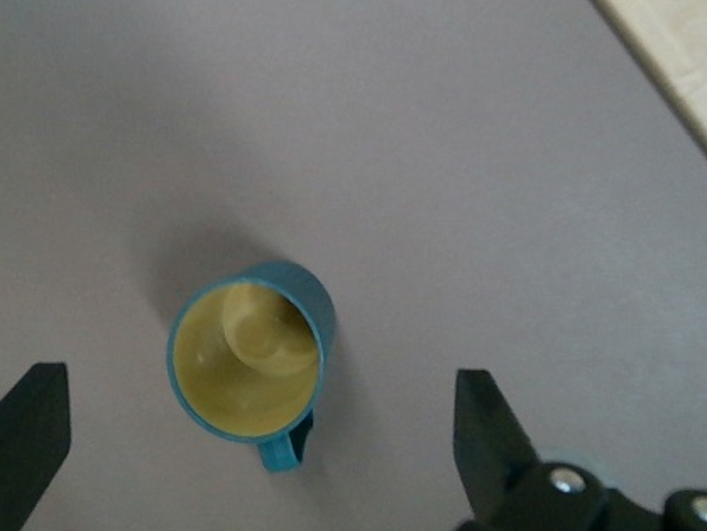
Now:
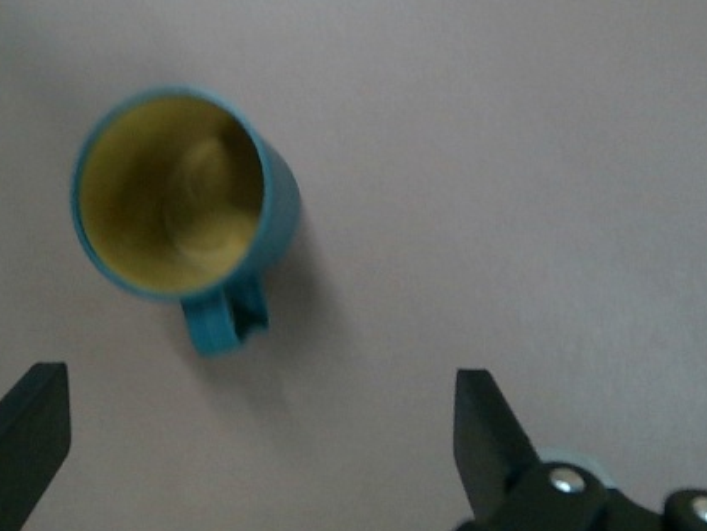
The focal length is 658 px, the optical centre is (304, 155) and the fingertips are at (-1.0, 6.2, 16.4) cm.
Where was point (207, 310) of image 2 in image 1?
[275, 444]
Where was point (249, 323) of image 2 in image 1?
[302, 435]
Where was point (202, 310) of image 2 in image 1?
[271, 445]
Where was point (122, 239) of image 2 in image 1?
[208, 392]
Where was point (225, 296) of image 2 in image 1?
[289, 435]
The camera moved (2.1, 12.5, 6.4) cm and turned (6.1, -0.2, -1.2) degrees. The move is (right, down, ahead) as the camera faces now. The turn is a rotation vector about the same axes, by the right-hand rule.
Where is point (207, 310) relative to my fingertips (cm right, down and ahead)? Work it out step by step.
In image 1: (275, 444)
Lens distortion: small
Corrected for the turn = (275, 444) rotated by (-6.1, 0.2, 1.2) degrees = (269, 531)
Disparity in y = 531 - 310 = 221 px
Pixels from centre = 531 - 155 = 376 px
Depth = (focal length × move down - pixels from centre × move ahead) / disparity = (658 × 12.5 - 376 × 6.4) / 221 = (8225 - 2406.4) / 221 = 5818.6 / 221 = 26.3 cm
Right of the camera = (x - centre x) × depth / focal length = (207 - 304) × 26.3 / 658 = -3.9 cm
Down from the camera = (y - centre y) × depth / focal length = (310 - 155) × 26.3 / 658 = 6.2 cm
From the fingertips = (right, down, depth) - fingertips = (-3.9, 6.2, 26.3) - (-1.0, 6.2, 16.4) = (-2.9, 0.0, 9.9) cm
Between the fingers? no
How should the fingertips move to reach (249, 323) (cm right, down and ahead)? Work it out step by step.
In image 1: (302, 435)
Lens distortion: small
Corrected for the turn = (302, 435) rotated by (-6.1, 0.2, 1.2) degrees = (297, 522)
Disparity in y = 522 - 323 = 199 px
Pixels from centre = 522 - 155 = 367 px
Depth = (focal length × move down - pixels from centre × move ahead) / disparity = (658 × 12.5 - 367 × 6.4) / 199 = (8225 - 2348.8) / 199 = 5876.2 / 199 = 29.5 cm
Right of the camera = (x - centre x) × depth / focal length = (249 - 304) × 29.5 / 658 = -2.5 cm
Down from the camera = (y - centre y) × depth / focal length = (323 - 155) × 29.5 / 658 = 7.5 cm
From the fingertips = (right, down, depth) - fingertips = (-2.5, 7.5, 29.5) - (-1.0, 6.2, 16.4) = (-1.5, 1.3, 13.1) cm
Between the fingers? no
